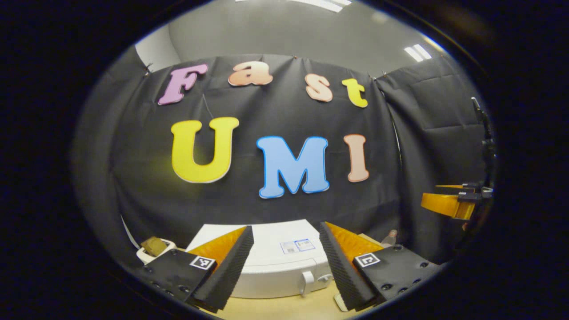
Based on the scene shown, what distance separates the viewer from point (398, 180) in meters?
0.79

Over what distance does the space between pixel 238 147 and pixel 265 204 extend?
31.8cm

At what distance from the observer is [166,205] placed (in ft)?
1.54

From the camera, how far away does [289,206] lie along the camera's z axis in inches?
25.54

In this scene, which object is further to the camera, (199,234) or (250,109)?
(250,109)

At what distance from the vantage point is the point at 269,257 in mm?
292

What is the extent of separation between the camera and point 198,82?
23.31 inches

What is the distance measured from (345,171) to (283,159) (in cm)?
35.4

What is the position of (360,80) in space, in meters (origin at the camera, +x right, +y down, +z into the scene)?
(0.644, -0.802, 0.882)

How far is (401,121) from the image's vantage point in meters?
0.77

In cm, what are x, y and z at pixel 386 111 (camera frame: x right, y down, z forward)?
(83.3, -47.6, 86.1)

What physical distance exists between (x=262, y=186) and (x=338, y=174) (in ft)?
1.34

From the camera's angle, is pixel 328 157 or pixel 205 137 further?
pixel 328 157

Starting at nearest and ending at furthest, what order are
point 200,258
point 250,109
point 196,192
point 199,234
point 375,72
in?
point 200,258 → point 199,234 → point 196,192 → point 250,109 → point 375,72

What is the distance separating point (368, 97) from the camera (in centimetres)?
87.8

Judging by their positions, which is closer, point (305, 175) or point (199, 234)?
point (199, 234)

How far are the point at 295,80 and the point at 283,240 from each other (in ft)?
3.01

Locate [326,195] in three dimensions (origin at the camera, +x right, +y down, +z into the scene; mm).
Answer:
(215, 188, 696)

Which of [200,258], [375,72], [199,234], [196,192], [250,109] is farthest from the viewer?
[375,72]

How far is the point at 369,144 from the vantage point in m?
0.80

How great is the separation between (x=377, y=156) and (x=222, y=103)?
996 mm

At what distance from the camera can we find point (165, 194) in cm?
47.7

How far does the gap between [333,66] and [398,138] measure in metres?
0.83
